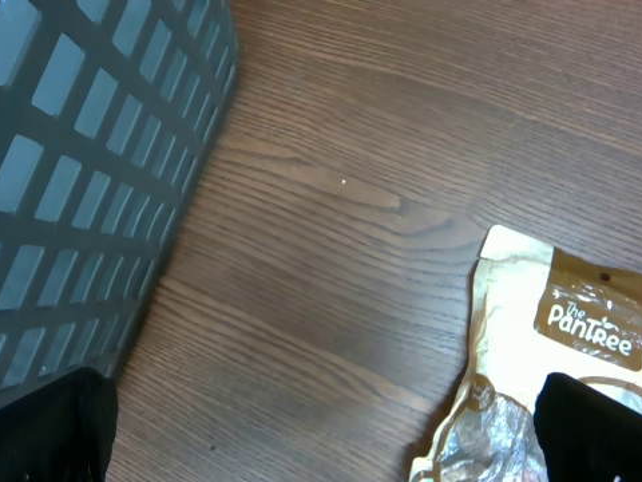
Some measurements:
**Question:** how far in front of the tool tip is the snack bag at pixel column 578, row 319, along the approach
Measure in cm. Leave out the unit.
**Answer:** 15.4

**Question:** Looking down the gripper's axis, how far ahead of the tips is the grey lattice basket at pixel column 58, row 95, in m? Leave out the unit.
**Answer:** 0.088

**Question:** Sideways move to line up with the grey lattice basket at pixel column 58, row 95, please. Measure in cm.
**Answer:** 9.1 left

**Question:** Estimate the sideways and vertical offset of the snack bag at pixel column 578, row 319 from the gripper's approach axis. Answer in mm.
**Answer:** 167 right / 93 down

